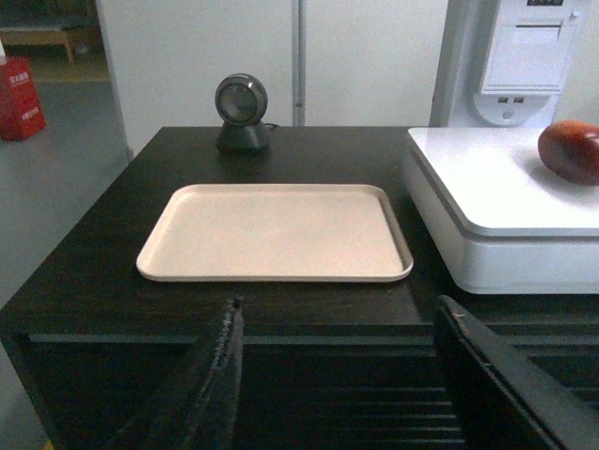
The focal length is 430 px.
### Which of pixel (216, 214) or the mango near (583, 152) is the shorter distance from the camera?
the mango near (583, 152)

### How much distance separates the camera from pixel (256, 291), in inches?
17.3 inches

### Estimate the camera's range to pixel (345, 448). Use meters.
0.474 meters

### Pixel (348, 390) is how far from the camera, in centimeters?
43.3 centimeters

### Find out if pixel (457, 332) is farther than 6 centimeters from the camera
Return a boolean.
true

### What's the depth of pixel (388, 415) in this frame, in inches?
17.7 inches

